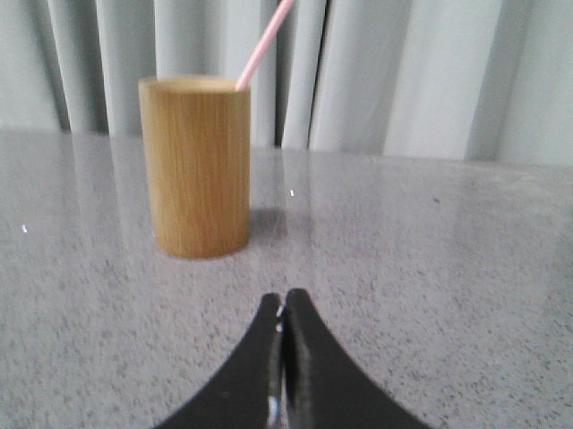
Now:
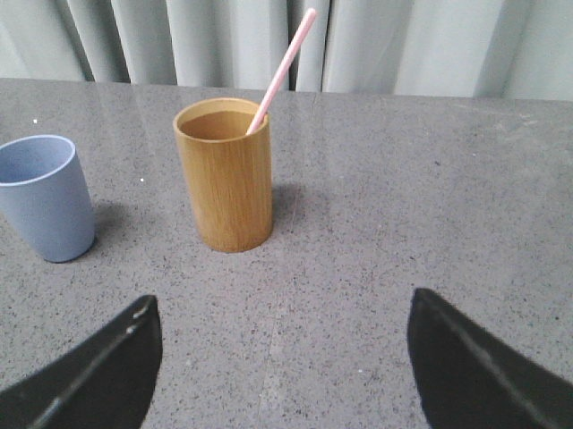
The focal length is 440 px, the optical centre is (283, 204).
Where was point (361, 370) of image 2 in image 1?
hidden
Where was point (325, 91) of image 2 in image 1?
[311, 149]
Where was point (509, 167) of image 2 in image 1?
[516, 206]
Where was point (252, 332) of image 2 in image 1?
[211, 336]
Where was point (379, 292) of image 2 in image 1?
[382, 302]
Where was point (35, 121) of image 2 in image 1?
out of view
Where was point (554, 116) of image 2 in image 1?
[552, 174]
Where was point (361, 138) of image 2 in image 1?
[350, 180]
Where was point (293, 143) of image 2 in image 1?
[276, 180]
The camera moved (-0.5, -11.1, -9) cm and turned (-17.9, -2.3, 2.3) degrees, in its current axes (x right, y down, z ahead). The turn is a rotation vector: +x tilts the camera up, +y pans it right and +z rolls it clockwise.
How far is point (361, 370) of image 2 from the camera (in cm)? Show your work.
Match in image 1: hidden, so can't triangulate
Depth by eye: about 34.0 cm
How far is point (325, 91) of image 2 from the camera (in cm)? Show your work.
Match in image 1: (311, 149)
Lens distortion: small
Corrected for the turn = (311, 149) rotated by (17.9, 2.3, -2.3) degrees = (327, -3)
Disparity in y = -3 - 91 = -94 px
Pixels from centre = -3 - 204 = -207 px
Depth = (focal length * move down - pixels from centre * move ahead) / disparity = (440 * (-11.1) - (-207) * (-9)) / (-94) = (-4884 - 1863) / (-94) = -6747 / (-94) = 71.8 cm
